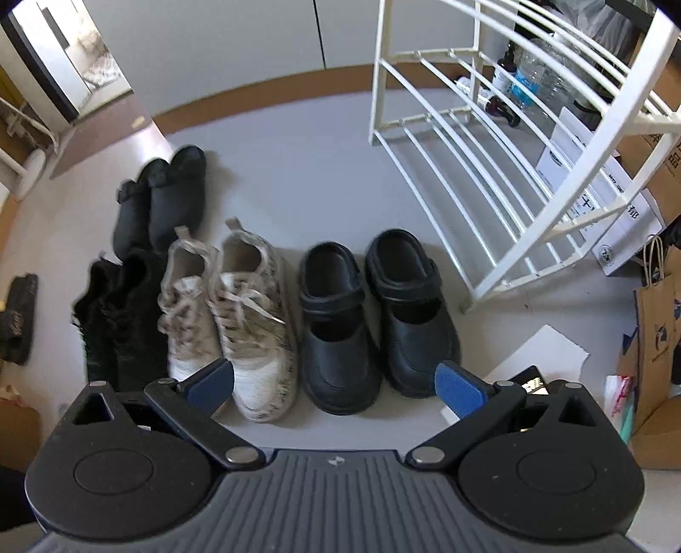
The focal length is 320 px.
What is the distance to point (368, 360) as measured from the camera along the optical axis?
1.290 ft

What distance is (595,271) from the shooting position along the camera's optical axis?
455 millimetres

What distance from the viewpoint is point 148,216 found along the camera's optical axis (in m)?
0.57

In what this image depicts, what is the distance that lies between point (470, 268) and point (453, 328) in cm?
13.2

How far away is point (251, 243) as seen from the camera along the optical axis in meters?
0.45

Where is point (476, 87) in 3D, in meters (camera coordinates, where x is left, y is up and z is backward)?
(-0.291, 0.424, -0.526)

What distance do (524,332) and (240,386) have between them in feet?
1.43

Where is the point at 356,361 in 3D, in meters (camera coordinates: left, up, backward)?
(-0.022, -0.093, -0.389)

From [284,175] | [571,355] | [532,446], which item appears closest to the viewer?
[532,446]

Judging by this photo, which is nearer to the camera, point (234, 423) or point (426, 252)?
point (234, 423)

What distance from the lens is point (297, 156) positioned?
63.0 cm

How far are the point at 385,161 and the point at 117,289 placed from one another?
1.867 ft

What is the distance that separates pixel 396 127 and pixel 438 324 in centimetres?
43.6

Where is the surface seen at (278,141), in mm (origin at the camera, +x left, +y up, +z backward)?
(138, 333, -658)

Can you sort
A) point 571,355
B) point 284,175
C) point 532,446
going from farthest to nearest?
1. point 284,175
2. point 571,355
3. point 532,446

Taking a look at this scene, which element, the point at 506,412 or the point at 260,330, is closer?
the point at 506,412

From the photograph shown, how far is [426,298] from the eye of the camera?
15.38 inches

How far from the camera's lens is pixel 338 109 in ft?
2.23

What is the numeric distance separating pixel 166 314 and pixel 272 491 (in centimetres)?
43.3

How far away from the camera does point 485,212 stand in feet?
1.72

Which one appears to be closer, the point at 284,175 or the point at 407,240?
the point at 407,240

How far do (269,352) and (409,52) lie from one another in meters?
0.55

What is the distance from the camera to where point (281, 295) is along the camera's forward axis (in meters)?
0.46
